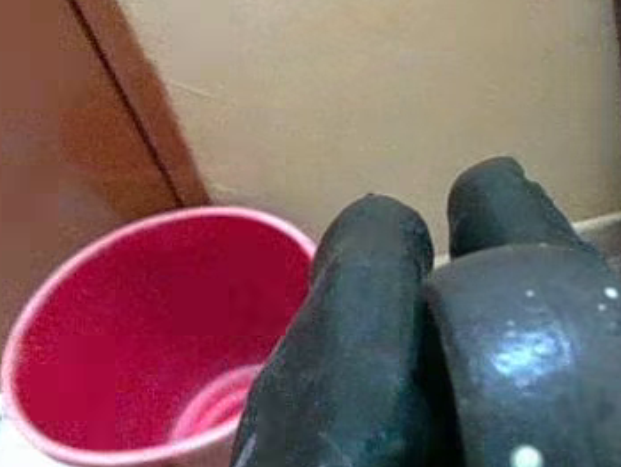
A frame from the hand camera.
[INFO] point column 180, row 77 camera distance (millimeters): 687
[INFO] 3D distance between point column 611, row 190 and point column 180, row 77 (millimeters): 518
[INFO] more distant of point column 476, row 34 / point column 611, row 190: point column 611, row 190
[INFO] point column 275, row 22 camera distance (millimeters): 647
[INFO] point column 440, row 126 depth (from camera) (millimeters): 755
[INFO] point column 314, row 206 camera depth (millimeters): 836
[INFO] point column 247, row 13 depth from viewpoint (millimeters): 639
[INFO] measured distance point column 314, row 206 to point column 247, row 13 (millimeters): 261
